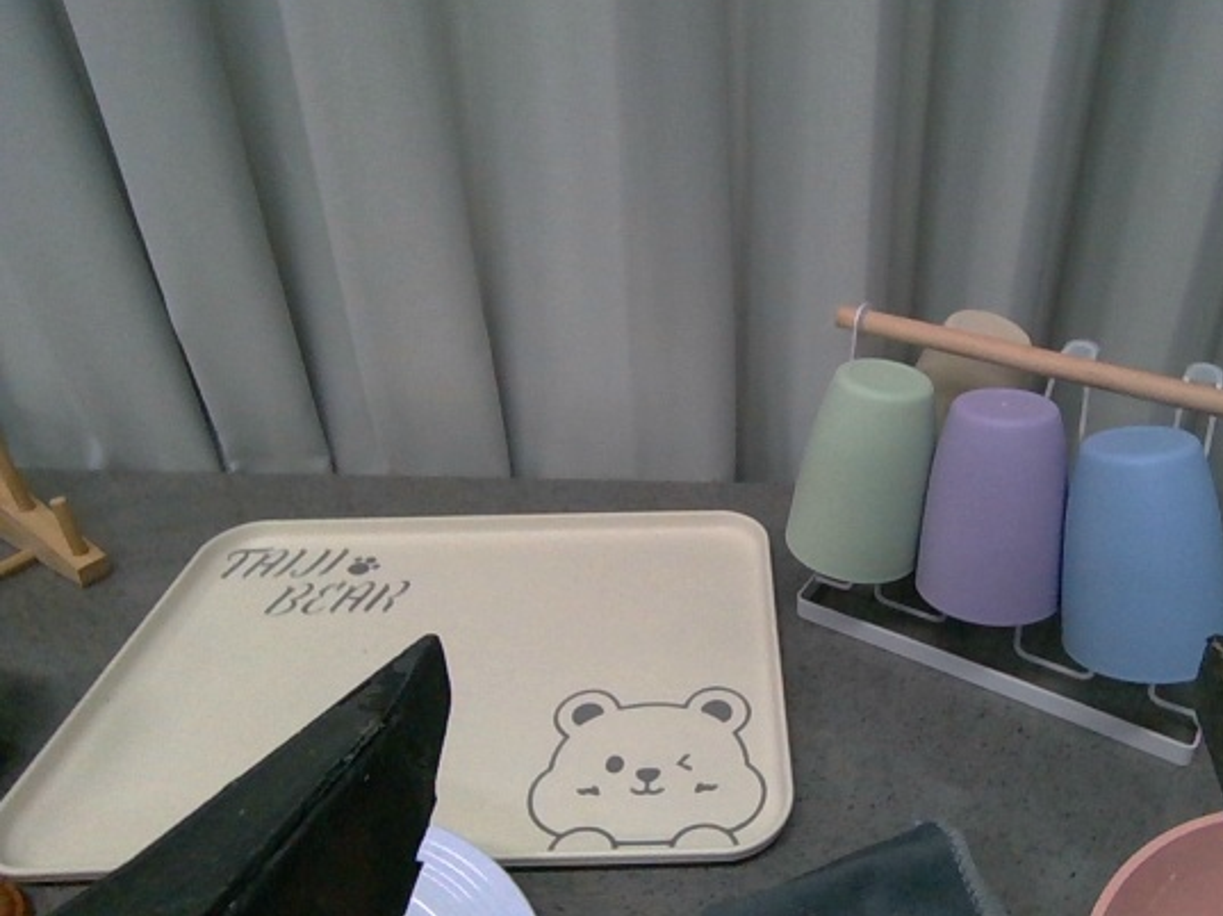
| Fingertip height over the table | 301 mm |
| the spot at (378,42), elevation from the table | 316 mm |
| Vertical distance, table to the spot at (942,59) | 298 mm |
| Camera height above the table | 370 mm |
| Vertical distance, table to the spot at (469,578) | 0 mm |
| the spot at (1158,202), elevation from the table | 212 mm |
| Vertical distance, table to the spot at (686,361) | 101 mm |
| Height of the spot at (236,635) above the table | 0 mm |
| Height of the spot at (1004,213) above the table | 203 mm |
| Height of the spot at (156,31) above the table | 325 mm |
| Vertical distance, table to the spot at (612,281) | 162 mm |
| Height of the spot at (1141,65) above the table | 295 mm |
